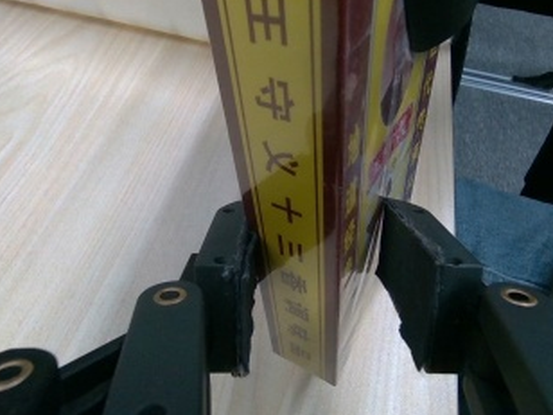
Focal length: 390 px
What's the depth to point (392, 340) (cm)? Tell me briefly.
Approximately 15.6 cm.

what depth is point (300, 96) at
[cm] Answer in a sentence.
The camera is 5.8 cm from point (300, 96).

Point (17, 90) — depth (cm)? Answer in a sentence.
Point (17, 90) sits about 22.4 cm away.

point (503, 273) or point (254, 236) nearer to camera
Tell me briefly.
point (254, 236)

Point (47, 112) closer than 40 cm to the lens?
yes

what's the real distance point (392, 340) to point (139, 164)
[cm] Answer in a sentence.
I'd say 14.6 cm.

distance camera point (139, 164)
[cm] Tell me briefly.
20.0 cm from the camera.

